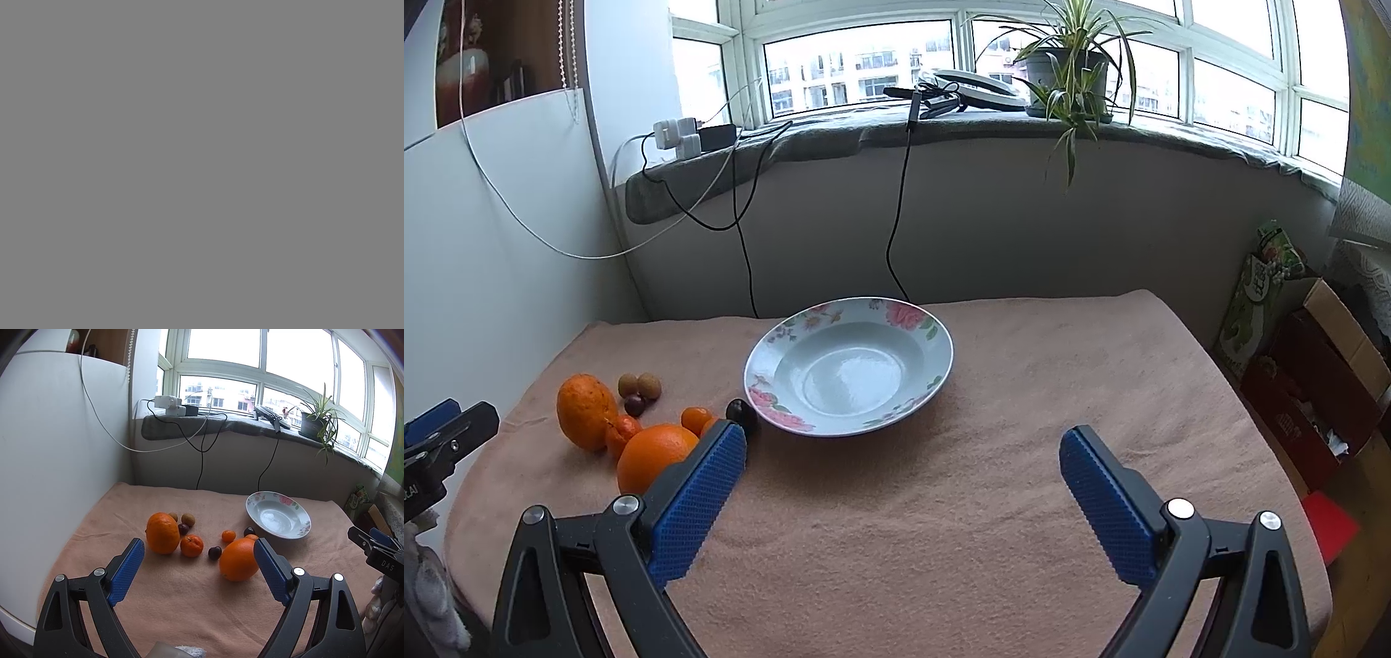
The distance from the flowered white plate at (300, 513) to the spot at pixel (141, 601) is 40.7 cm.
The camera sees the small mandarin at (228, 535) at a depth of 29.2 cm.
The depth at the flowered white plate at (300, 513) is 34.8 cm.
Of the spot at pixel (316, 493) and the spot at pixel (214, 396), the more remote from the camera is the spot at pixel (214, 396).
Measured from the camera, the spot at pixel (141, 601) is 18.0 cm away.
The real-world distance between the small mandarin at (228, 535) and the spot at pixel (214, 396) is approximately 119.8 cm.
In this image, the depth of the spot at pixel (166, 455) is roughly 53.7 cm.
The spot at pixel (285, 541) lies at a distance from the spot at pixel (316, 493) of about 50.8 cm.
